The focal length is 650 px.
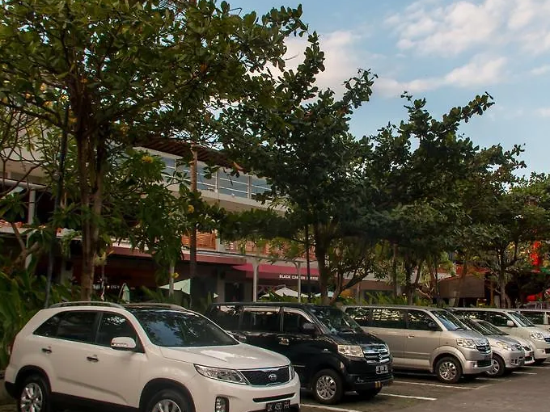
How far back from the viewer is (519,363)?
1634cm

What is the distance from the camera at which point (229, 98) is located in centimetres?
1139

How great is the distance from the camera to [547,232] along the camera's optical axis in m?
25.7

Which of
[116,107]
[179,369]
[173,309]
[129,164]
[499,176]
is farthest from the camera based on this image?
[499,176]

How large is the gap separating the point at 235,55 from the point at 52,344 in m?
4.94

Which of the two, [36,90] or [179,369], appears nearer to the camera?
[179,369]

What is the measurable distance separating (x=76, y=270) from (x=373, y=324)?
43.7 feet

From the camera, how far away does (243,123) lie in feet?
47.7

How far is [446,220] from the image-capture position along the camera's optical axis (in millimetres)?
15753

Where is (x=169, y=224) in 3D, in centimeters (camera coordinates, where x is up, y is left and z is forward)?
(-39, 216, 1347)

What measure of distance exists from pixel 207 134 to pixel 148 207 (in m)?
1.89

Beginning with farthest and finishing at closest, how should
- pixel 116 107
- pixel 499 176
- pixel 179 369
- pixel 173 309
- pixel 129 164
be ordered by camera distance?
pixel 499 176, pixel 129 164, pixel 116 107, pixel 173 309, pixel 179 369

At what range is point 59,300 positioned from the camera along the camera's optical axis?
12.7m

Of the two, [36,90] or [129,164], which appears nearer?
[36,90]

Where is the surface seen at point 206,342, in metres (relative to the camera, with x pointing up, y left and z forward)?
(-1.78, 0.88, 8.45)

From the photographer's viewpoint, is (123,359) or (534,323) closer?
(123,359)

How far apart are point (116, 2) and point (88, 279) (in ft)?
17.3

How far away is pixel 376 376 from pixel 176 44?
6589mm

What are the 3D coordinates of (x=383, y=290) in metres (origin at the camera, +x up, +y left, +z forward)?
(-5.77, -7.43, 43.69)

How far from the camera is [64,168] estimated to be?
13.6 metres

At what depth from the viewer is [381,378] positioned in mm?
11555

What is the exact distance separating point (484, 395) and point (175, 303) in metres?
7.71

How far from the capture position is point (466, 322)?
1682 cm
